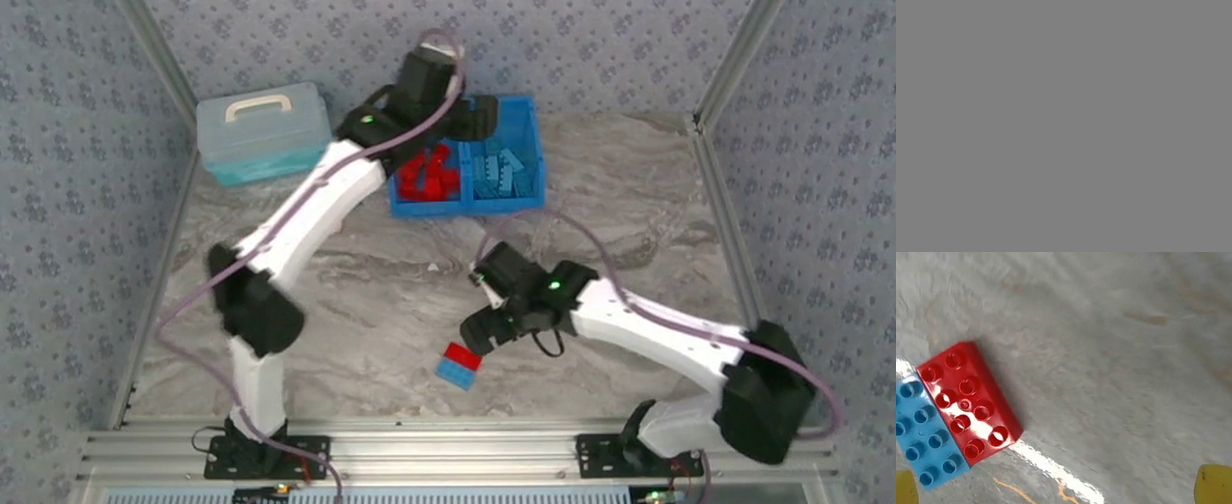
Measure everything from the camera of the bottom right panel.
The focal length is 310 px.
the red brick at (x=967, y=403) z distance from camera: 6.8 in
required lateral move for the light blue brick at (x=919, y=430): left
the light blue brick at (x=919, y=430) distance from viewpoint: 6.9 in
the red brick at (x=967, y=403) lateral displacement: left 1.9 in
